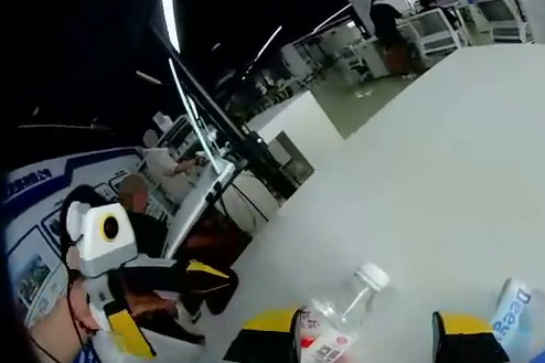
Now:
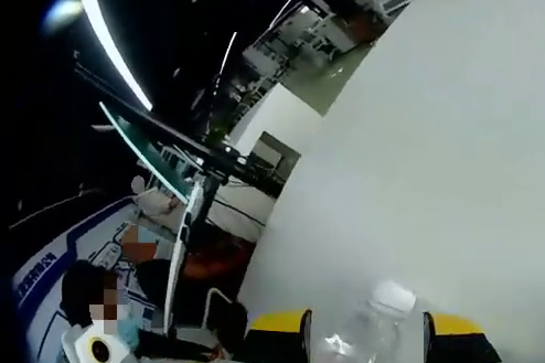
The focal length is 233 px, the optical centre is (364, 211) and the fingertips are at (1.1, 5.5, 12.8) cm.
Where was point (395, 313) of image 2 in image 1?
[373, 286]
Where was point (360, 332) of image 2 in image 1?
[346, 294]
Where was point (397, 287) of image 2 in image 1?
[377, 268]
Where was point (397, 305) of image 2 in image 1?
[376, 280]
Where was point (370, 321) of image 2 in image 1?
[354, 288]
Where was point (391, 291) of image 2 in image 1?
[373, 269]
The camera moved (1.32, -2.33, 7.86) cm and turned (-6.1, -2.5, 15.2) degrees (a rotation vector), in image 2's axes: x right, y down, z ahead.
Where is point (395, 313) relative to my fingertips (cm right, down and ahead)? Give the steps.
Same point in image 1: (373, 286)
Lens distortion: too large to triangulate
Depth by eye ≈ 13.3 cm
Right of the camera ≈ 1.9 cm
Down from the camera ≈ 6.3 cm
From the fingertips = (right, down, depth) - fingertips = (1.9, 6.3, 13.3) - (1.1, 5.5, 12.8) = (0.8, 0.8, 0.5) cm
Between the fingers? maybe
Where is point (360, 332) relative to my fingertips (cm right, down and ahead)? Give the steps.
Same point in image 1: (346, 294)
Lens distortion: too large to triangulate
Depth by eye ≈ 13.5 cm
Right of the camera ≈ -0.3 cm
Down from the camera ≈ 7.8 cm
From the fingertips = (right, down, depth) - fingertips = (-0.3, 7.8, 13.5) - (1.1, 5.5, 12.8) = (-1.4, 2.3, 0.7) cm
Between the fingers? no
